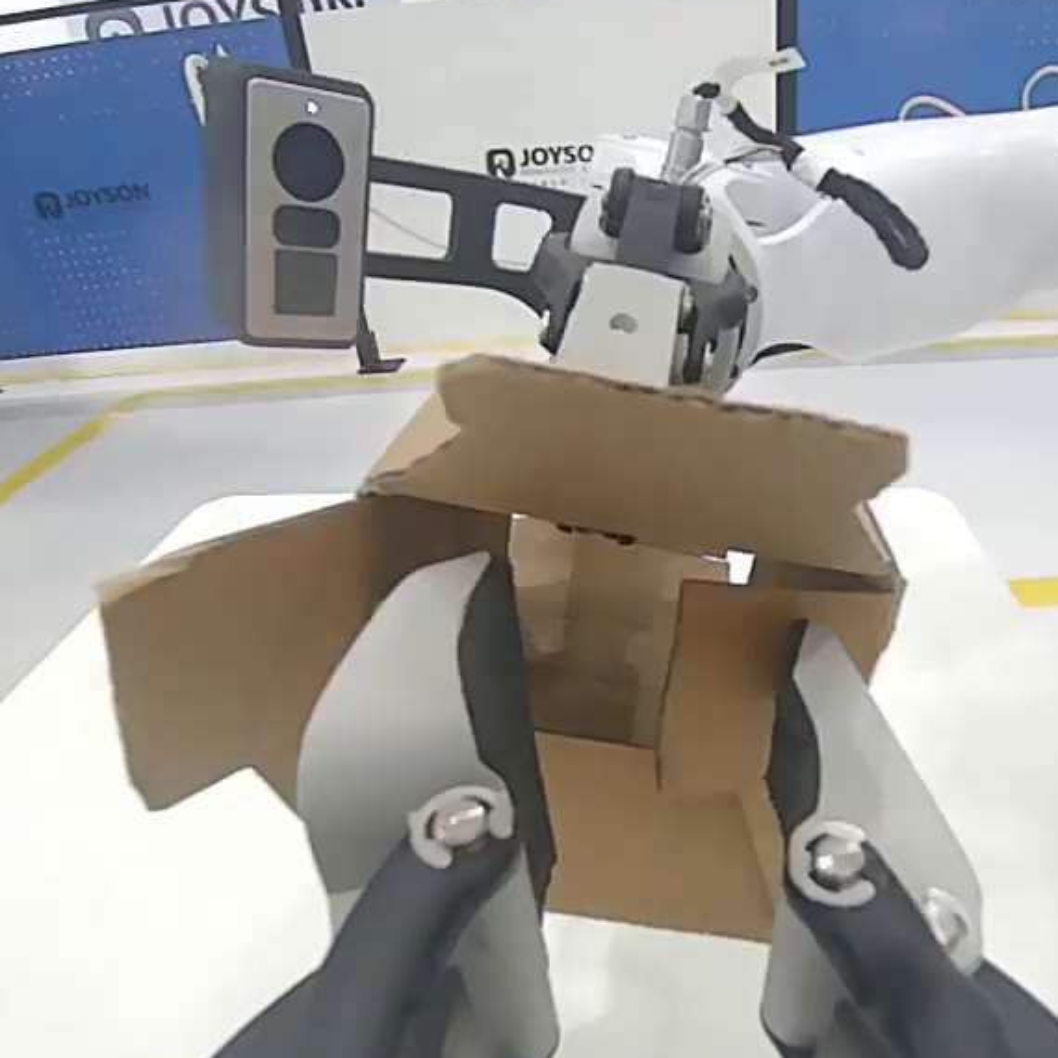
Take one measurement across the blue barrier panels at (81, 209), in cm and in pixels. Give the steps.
True size: about 92.2 cm
Edge pixels: (57, 48), (103, 349)
Apparent size = sqrt((103 - 57)^2 + (349 - 48)^2) = 304 px
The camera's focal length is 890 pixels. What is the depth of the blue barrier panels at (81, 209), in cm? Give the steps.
Depth = focal length * true size / apparent size = 890 * 92.2 / 304 = 269.9 cm
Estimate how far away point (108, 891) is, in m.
0.374
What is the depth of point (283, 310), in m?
0.231
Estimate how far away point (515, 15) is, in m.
2.510
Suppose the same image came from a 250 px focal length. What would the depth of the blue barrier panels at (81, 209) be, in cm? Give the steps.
Depth = focal length * true size / apparent size = 250 * 92.2 / 304 = 75.8 cm
